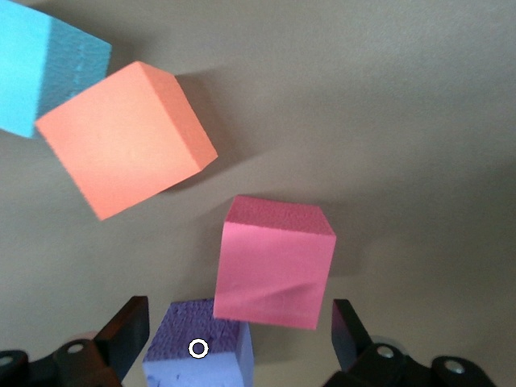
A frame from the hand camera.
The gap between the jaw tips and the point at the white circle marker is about 4.9 cm.
